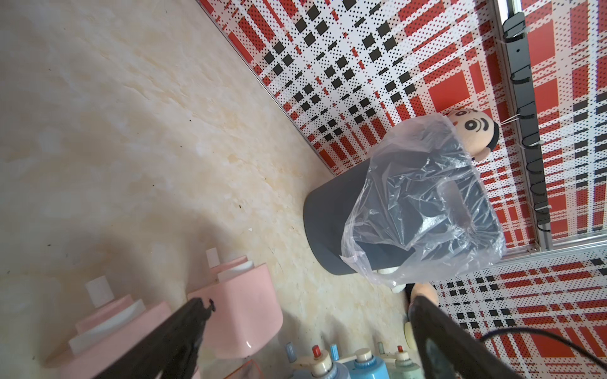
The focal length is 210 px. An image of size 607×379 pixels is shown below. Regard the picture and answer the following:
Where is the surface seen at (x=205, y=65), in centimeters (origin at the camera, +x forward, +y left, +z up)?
(37.3, 17.8, 20.0)

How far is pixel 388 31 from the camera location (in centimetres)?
44.6

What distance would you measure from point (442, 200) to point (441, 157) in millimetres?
53

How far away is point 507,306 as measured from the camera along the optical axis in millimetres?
738

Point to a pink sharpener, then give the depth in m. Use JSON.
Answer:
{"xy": [236, 308], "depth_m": 0.184}

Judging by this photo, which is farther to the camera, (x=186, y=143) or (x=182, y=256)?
(x=186, y=143)

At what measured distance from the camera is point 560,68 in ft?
1.419

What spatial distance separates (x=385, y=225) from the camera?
302 mm

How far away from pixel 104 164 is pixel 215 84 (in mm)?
228

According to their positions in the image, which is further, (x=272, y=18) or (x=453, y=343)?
(x=272, y=18)

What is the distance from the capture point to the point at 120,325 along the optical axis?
12.6cm

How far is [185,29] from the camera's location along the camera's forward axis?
1.196ft

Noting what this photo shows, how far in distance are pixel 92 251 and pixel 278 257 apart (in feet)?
0.736

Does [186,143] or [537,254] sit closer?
[186,143]

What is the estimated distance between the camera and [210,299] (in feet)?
0.642

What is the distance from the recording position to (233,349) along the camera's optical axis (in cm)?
18.2

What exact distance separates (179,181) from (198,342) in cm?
21.5

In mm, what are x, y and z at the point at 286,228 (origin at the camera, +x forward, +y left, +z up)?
(389, 37, -70)
